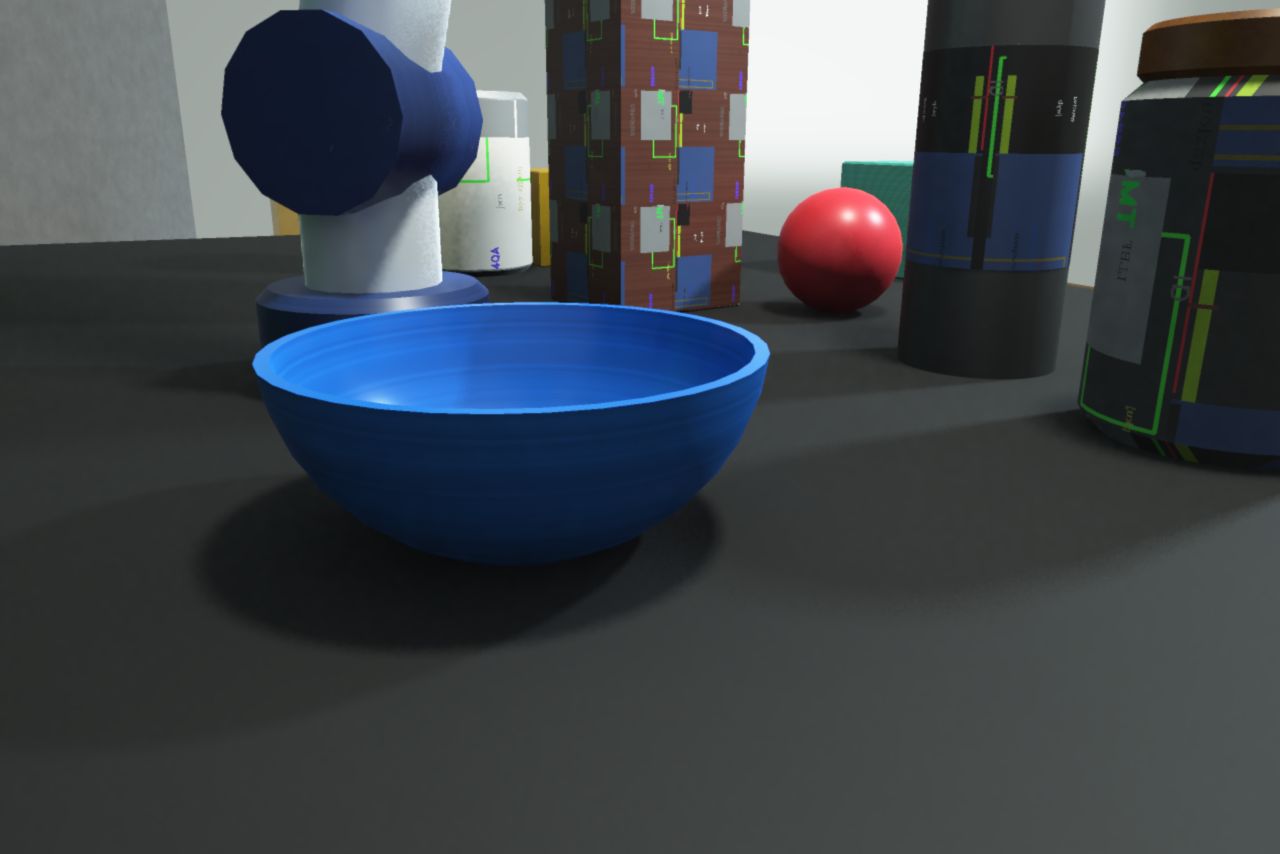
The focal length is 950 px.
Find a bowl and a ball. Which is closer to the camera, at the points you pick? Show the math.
Bowl: pixel (515, 456), depth ≈ 16.0 cm
Ball: pixel (839, 250), depth ≈ 44.5 cm
Comparison: 16.0 < 44.5
Closer to the camera: bowl
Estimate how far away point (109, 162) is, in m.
4.264
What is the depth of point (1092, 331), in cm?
28.4
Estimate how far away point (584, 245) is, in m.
0.477
